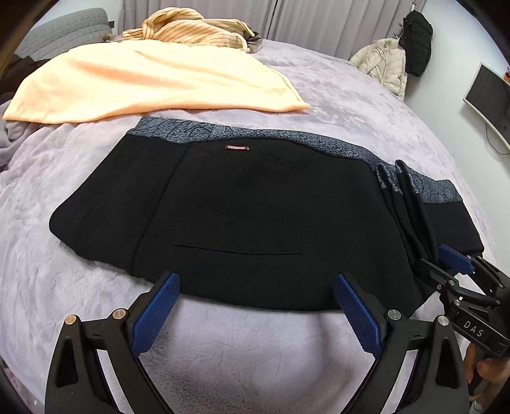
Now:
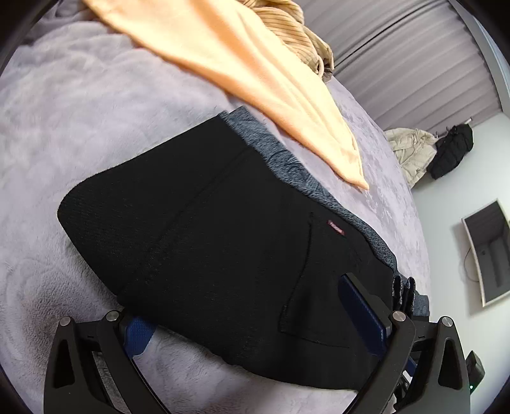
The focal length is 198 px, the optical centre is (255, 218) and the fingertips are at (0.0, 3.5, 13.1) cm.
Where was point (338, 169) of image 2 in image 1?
[264, 107]
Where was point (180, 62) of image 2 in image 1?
[103, 116]
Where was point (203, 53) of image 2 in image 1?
[113, 101]
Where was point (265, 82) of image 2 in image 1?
[166, 88]
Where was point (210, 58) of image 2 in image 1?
[119, 100]
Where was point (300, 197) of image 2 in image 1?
[197, 145]
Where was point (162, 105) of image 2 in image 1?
[96, 150]
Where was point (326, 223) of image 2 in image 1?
[222, 149]
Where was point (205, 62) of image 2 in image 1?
[117, 106]
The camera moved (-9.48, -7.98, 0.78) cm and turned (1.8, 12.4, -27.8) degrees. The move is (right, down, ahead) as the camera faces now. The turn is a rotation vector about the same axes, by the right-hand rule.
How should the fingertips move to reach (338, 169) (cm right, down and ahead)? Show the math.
In image 1: (264, 107)
Lens distortion: significant, but it mostly cancels in the depth
Without the rotation = (264, 107) rotated by (-1.8, -12.4, 27.8) degrees = (271, 123)
Disparity in x = 271 - 338 = -67 px
Pixels from centre = 271 - 255 = 16 px
Depth = (focal length * move right - pixels from centre * move ahead) / disparity = (198 * (-9.48) - 16 * 0.78) / (-67) = (-1877.04 - 12.48) / (-67) = -1889.52 / (-67) = 28.2 cm
Right of the camera ~ 12.7 cm
Down from the camera ~ -7.6 cm
Offset = (right, down, depth) - fingertips = (12.7, -7.6, 28.2) - (0.0, 3.5, 13.1) = (12.7, -11.1, 15.1) cm
Between the fingers? no
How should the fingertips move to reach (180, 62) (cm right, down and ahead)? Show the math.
In image 1: (103, 116)
Lens distortion: too large to triangulate
Estimated depth ~ 17.1 cm
Right of the camera ~ -9.1 cm
Down from the camera ~ -18.9 cm
Offset = (right, down, depth) - fingertips = (-9.1, -18.9, 17.1) - (0.0, 3.5, 13.1) = (-9.1, -22.4, 4.0) cm
Between the fingers? no
